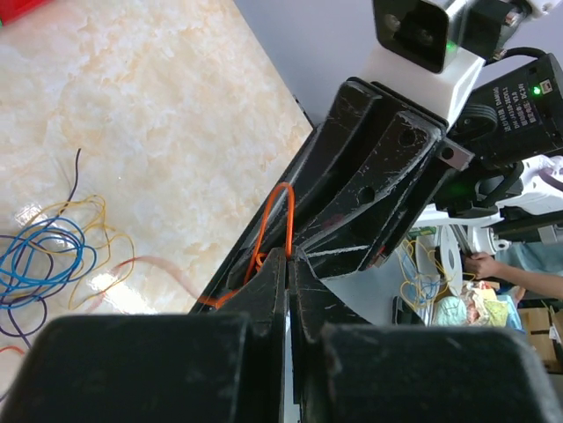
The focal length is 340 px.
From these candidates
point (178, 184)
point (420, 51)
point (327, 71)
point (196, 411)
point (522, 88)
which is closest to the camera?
point (196, 411)

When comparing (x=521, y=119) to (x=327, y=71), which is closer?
(x=521, y=119)

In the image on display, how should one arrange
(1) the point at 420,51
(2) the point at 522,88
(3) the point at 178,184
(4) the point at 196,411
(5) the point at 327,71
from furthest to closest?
1. (5) the point at 327,71
2. (3) the point at 178,184
3. (2) the point at 522,88
4. (1) the point at 420,51
5. (4) the point at 196,411

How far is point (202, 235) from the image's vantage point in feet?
1.42

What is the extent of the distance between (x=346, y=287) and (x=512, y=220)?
0.30m

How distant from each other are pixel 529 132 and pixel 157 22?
0.45 meters

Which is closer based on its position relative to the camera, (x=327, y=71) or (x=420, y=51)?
(x=420, y=51)

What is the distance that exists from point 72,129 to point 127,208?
9.4 cm

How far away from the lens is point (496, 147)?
0.700 ft

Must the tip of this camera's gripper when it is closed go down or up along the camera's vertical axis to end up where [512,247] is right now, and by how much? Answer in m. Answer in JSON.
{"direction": "down", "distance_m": 0.121}

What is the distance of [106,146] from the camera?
364 mm

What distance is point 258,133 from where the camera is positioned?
1.829 ft

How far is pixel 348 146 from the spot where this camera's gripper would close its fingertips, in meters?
0.07

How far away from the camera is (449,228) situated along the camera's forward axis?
97.7 centimetres

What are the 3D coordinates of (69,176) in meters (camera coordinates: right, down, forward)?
(-0.210, -0.034, 0.329)

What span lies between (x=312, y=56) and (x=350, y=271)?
1.885 feet

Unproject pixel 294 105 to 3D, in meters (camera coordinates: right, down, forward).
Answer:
(0.016, -0.204, 0.659)

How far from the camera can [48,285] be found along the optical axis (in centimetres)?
29.7

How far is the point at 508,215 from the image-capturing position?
0.46 meters

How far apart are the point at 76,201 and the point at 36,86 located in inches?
4.53

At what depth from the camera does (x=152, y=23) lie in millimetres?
446

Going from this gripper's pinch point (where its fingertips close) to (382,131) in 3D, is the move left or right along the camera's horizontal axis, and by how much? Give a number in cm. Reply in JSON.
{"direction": "right", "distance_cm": 4.8}

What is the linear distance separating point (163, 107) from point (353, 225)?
33.2cm

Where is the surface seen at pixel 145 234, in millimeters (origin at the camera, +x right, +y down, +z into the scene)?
(-154, 25, 375)

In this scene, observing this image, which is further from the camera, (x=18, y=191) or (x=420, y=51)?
(x=18, y=191)

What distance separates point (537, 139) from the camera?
0.654ft

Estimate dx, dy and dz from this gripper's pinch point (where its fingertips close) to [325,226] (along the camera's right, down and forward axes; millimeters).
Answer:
(18, -12, 22)
